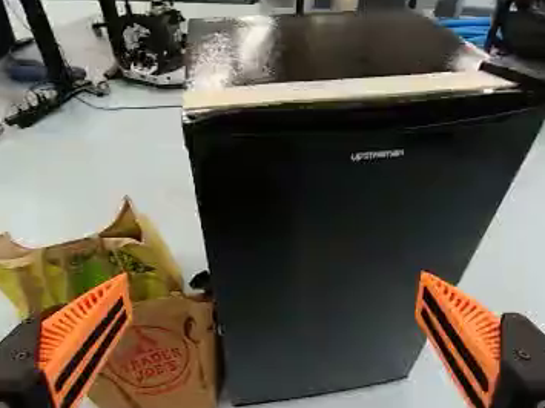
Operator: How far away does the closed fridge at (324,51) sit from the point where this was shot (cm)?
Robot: 54.8 centimetres.
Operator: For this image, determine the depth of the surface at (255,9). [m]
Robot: 3.569 metres.
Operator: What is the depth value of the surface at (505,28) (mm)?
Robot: 1836 millimetres.
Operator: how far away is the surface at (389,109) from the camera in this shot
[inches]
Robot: 16.8 inches.
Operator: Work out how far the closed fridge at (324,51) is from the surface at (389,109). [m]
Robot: 0.179 metres.
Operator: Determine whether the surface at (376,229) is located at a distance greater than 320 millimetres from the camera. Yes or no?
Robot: Yes.
